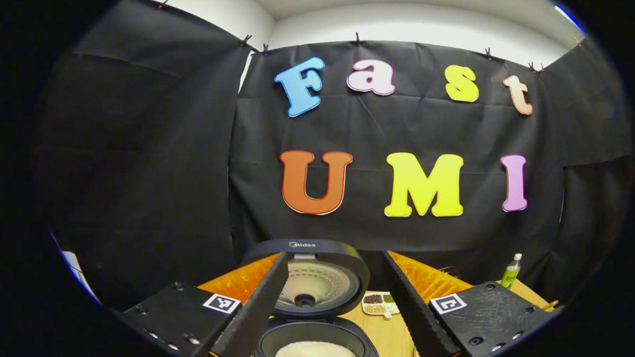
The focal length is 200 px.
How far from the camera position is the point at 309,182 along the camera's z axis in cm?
79.6

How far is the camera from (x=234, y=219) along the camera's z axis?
2.846ft

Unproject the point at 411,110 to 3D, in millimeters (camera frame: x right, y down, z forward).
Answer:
(382, -320, 713)

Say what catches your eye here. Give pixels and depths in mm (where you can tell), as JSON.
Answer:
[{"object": "wooden table", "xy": [395, 347]}, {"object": "rice cooker", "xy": [316, 316], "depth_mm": 322}]

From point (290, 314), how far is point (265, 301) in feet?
1.096

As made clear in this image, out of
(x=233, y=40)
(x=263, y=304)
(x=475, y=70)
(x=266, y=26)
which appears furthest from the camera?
(x=266, y=26)

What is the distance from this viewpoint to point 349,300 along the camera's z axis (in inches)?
12.54

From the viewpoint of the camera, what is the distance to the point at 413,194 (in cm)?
70.0

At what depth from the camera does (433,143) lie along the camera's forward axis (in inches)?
26.98

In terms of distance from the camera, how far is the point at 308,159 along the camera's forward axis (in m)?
0.807

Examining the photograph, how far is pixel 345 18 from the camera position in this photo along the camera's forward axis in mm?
1027

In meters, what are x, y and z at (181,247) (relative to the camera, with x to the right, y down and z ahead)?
(-0.578, 0.332, 0.643)

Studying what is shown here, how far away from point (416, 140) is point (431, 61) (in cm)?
49.0

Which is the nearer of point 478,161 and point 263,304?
point 263,304

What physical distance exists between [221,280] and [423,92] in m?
0.939

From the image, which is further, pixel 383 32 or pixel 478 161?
pixel 383 32

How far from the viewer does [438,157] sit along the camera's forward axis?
680 mm

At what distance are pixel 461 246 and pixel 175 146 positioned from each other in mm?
1249
